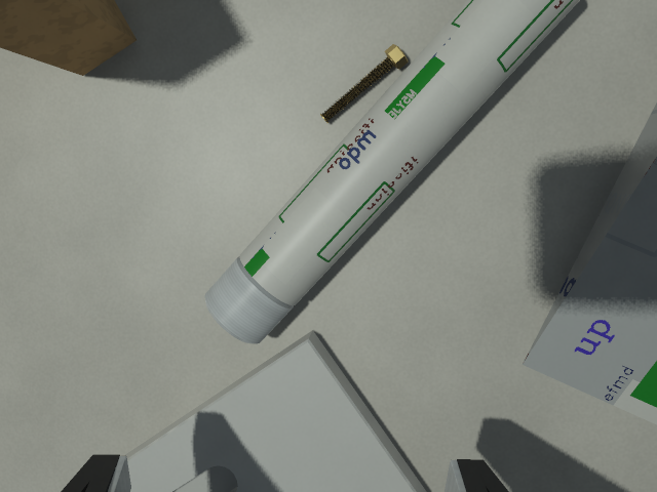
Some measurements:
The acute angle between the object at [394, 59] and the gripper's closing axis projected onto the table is 41°.
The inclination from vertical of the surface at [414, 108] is 81°.
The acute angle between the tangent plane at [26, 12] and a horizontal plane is 90°.
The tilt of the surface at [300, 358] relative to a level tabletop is 0°.
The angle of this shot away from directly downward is 8°.
